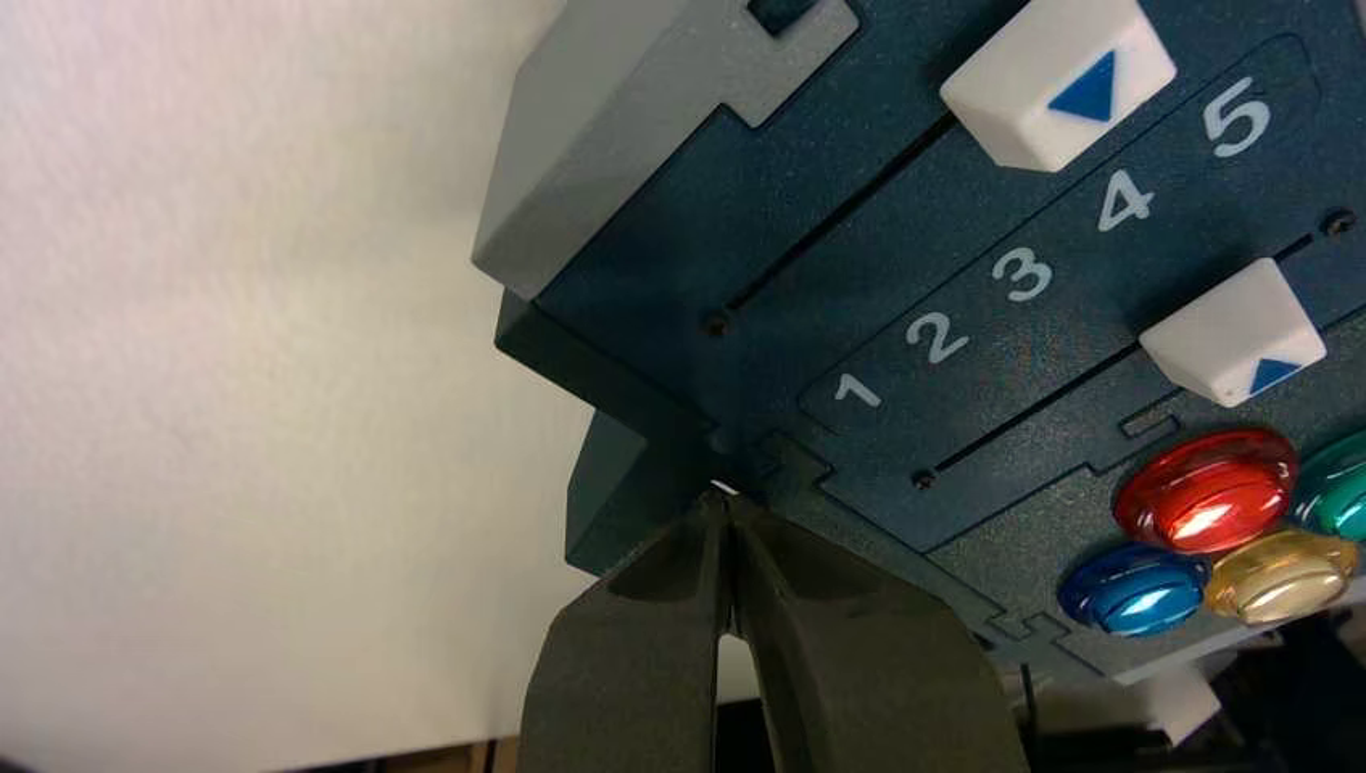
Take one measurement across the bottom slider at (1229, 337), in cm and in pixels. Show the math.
True span: about 1.5 cm
Edge pixels: (1203, 295), (1262, 391)
Span in pixels = sqrt((1262 - 1203)^2 + (391 - 295)^2) = 113 px
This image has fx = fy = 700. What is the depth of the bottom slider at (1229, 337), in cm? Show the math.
Depth = focal length * true span / span in pixels = 700 * 1.5 / 113 = 9.3 cm
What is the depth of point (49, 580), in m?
0.254
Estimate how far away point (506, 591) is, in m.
0.284
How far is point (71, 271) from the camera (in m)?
0.173
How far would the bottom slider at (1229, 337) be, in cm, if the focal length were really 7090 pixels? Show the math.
Depth = focal length * true span / span in pixels = 7090 * 1.5 / 113 = 94.1 cm
